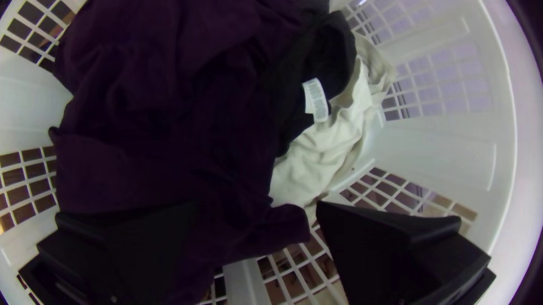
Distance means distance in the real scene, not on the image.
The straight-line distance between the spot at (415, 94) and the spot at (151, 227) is 0.309 m.
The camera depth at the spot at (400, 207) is 0.178 m.
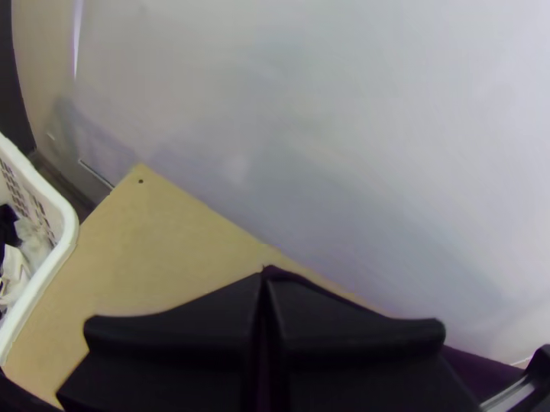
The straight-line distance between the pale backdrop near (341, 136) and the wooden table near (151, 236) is 0.297 m.
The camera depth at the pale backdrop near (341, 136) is 0.361 m.
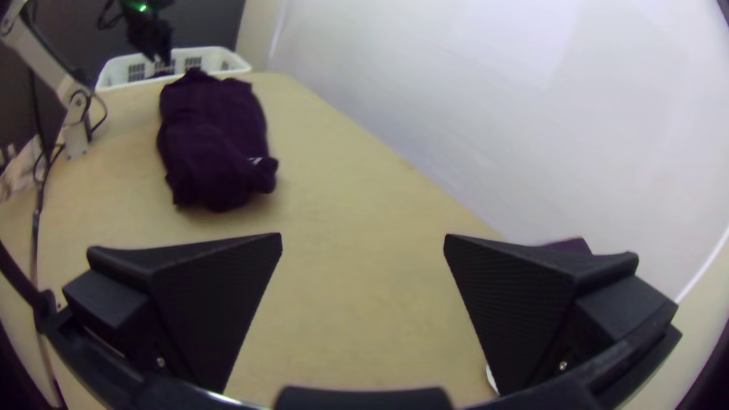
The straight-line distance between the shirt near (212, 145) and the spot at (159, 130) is 0.247 m.
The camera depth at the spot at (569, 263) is 0.045 m.
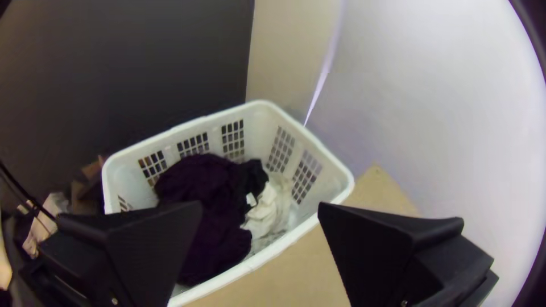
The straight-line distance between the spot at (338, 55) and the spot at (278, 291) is 0.747 m.
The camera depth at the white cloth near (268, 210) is 0.567 m.
